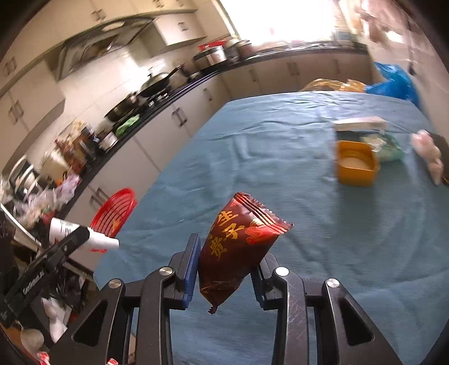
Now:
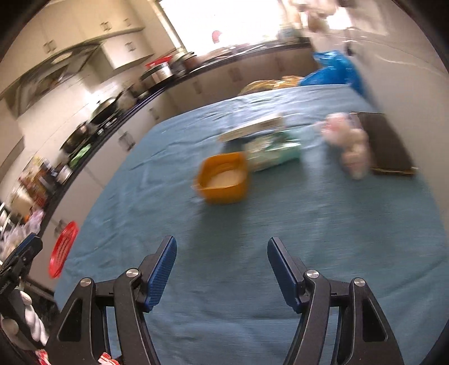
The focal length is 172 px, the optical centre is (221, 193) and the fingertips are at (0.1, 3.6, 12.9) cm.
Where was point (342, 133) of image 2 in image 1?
[429, 148]
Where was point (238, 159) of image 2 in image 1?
[364, 148]
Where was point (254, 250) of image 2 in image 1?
[389, 227]
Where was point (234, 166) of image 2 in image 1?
[357, 154]
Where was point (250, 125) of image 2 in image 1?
[364, 122]
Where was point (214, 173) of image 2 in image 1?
[342, 157]
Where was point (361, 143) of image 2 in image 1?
[439, 158]
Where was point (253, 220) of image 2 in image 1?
[382, 202]
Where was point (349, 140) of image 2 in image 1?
[433, 154]
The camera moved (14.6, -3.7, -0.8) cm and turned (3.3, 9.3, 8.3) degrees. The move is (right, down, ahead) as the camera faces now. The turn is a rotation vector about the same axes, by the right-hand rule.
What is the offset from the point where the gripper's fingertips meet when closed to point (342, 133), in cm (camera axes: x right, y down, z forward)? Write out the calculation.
Match in image 1: (429, 148)
Lens distortion: too large to triangulate
Estimated depth ≈ 17.0 cm
Right of the camera ≈ 15.5 cm
Down from the camera ≈ -7.7 cm
Offset = (right, down, depth) - fingertips = (15.5, -7.7, 17.0) - (0.1, 3.6, 12.9) = (15.4, -11.3, 4.1) cm
If I closed now, would that point be between the fingertips? no
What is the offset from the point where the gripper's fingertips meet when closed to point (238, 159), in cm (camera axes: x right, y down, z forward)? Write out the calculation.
Match in image 1: (364, 148)
Lens distortion: too large to triangulate
Estimated depth ≈ 22.9 cm
Right of the camera ≈ 2.3 cm
Down from the camera ≈ -4.7 cm
Offset = (right, down, depth) - fingertips = (2.3, -4.7, 22.9) - (0.1, 3.6, 12.9) = (2.2, -8.3, 10.0) cm
If I closed now, would that point be between the fingertips? no
